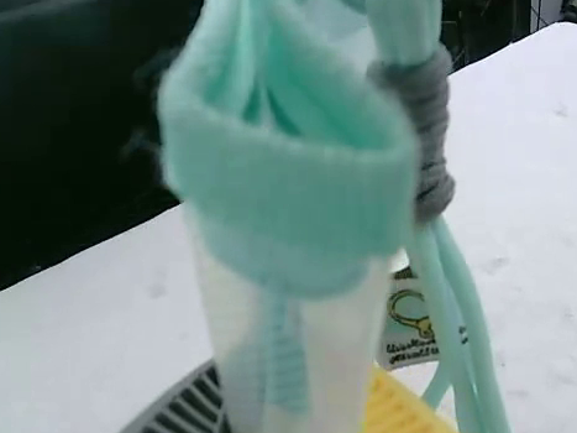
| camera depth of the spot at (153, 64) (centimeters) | 58.5 |
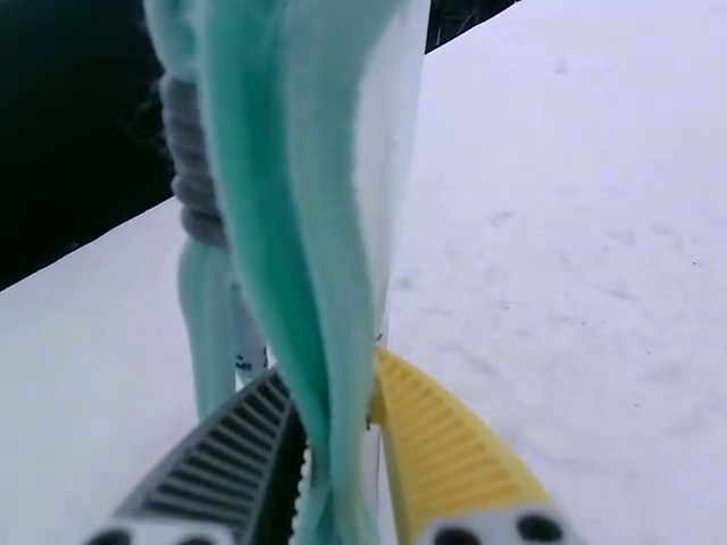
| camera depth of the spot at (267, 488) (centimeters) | 8.6 |
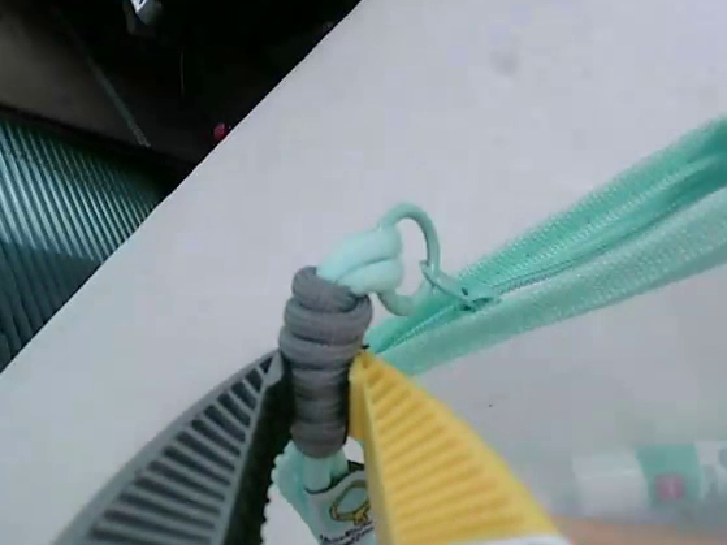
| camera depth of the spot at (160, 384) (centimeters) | 39.9 |
